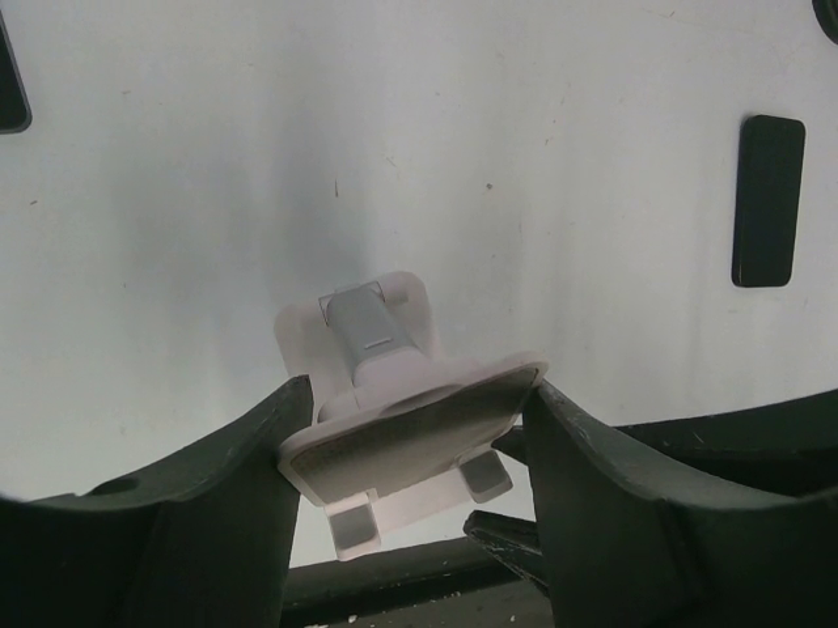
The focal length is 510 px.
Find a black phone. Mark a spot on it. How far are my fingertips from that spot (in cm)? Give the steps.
Where the fingertips would meet: pixel (417, 379), depth ≈ 14.9 cm
Black phone: pixel (769, 173), depth ≈ 44.4 cm
Forward = object depth − fingertip depth = 44.4 − 14.9 = 29.5 cm
Right of the fingertips ≈ 30.5 cm
Down from the fingertips ≈ -14.5 cm
Distance = √(forward² + right² + down²) = √(29.5² + 30.5² + (-14.5)²) = 44.8 cm
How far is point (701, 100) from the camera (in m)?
0.413
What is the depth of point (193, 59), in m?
0.271
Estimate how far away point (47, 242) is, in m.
0.254
